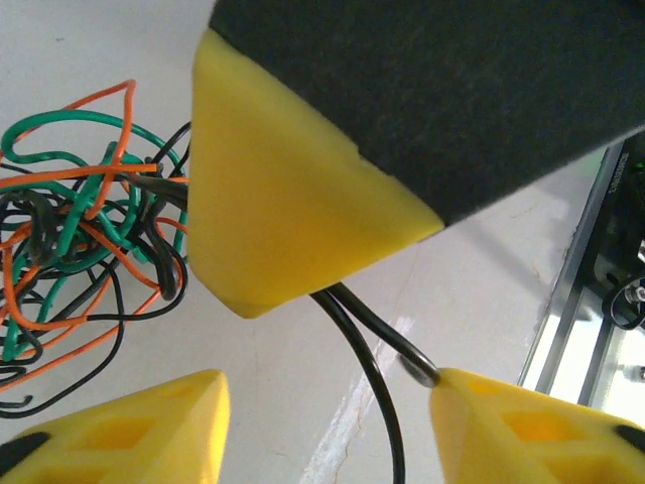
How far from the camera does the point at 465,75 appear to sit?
0.04m

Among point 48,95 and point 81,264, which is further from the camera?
point 48,95

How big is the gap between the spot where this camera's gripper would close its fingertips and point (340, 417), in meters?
0.11

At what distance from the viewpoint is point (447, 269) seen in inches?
9.02

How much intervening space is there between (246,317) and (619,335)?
0.28 metres

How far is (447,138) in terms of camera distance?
1.57 inches

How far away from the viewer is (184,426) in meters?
0.07

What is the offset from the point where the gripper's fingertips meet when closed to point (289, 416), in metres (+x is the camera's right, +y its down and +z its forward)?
(-0.017, 0.045, 0.087)

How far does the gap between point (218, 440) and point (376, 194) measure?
0.238 ft

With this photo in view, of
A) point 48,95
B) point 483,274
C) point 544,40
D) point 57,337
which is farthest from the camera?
point 483,274

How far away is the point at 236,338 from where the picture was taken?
183mm

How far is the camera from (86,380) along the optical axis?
0.16 meters

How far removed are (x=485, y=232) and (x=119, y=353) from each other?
209mm

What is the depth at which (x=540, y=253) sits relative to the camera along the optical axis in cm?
25.5

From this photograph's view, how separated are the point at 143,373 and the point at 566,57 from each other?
7.07 inches

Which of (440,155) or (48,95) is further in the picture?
(48,95)

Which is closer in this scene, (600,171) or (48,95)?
(48,95)

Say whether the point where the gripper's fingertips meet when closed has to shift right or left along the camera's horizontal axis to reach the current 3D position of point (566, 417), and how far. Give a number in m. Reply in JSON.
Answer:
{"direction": "right", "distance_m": 0.040}

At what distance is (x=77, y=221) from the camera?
0.11 meters

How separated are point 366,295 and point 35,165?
167mm

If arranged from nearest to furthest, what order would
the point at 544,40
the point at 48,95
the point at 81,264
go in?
1. the point at 544,40
2. the point at 81,264
3. the point at 48,95

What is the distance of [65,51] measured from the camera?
0.19 meters

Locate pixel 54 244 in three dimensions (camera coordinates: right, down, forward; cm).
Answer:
(-7.4, 0.1, 10.9)

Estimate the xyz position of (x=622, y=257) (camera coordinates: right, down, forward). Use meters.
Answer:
(0.202, 0.011, 0.264)

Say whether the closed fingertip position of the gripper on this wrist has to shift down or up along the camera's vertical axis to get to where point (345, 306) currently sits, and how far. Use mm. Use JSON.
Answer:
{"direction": "up", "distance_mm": 24}

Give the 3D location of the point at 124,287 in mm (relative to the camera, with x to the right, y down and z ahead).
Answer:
(-88, 20, 174)
